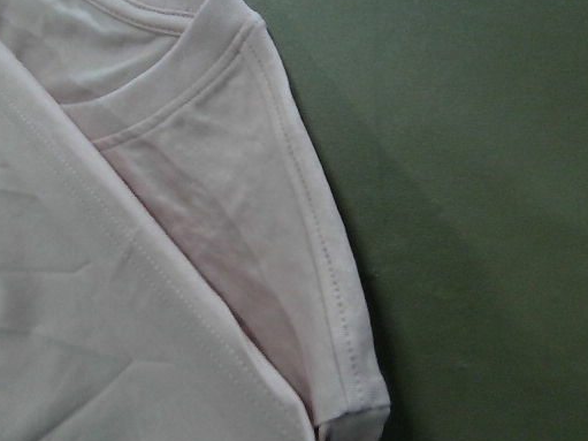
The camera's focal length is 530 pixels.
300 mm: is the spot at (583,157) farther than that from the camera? No
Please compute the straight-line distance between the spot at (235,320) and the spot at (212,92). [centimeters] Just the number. 8.3
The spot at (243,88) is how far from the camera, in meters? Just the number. 0.191
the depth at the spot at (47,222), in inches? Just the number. 8.3
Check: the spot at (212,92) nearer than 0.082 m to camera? No
